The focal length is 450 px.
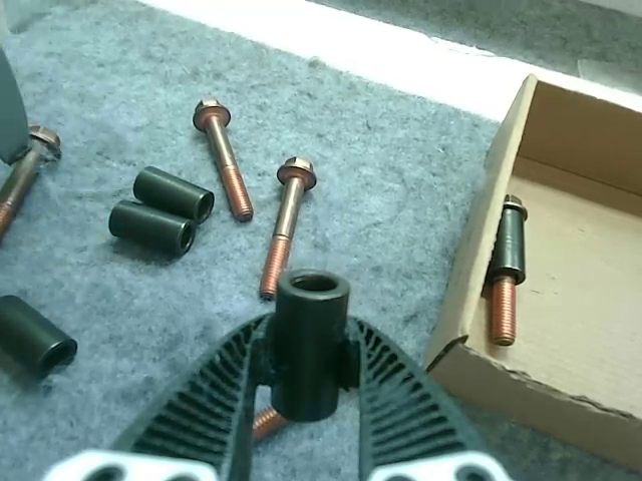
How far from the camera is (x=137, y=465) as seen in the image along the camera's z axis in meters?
0.07

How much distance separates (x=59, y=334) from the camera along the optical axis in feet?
0.57

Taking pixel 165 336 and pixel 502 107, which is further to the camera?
pixel 502 107

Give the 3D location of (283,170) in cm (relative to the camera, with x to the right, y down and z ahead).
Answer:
(-2.5, -3.6, 23.0)

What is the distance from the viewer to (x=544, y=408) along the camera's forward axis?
0.16 m

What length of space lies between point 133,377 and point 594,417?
16.6 centimetres

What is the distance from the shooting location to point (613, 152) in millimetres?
240

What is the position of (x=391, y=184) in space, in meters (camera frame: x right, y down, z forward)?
(0.032, -0.031, 0.246)

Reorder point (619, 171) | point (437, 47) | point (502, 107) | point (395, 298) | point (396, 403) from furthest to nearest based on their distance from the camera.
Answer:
1. point (437, 47)
2. point (502, 107)
3. point (619, 171)
4. point (395, 298)
5. point (396, 403)

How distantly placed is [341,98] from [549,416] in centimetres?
20.6

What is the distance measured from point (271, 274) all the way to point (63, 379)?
0.09 meters

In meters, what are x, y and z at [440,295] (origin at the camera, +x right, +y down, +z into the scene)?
(0.051, 0.025, 0.212)

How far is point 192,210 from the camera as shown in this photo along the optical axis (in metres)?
0.21

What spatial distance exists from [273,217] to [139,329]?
0.261 feet

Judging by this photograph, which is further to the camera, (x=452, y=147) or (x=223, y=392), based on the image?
(x=452, y=147)

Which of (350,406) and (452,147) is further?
(452,147)

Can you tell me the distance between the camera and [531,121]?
0.24 metres

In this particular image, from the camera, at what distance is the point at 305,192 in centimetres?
23.8

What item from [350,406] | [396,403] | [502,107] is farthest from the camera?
[502,107]

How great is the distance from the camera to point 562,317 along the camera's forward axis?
0.21m

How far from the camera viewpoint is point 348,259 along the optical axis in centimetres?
21.9

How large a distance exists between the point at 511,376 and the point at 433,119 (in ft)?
0.58

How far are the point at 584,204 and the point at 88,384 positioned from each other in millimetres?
254
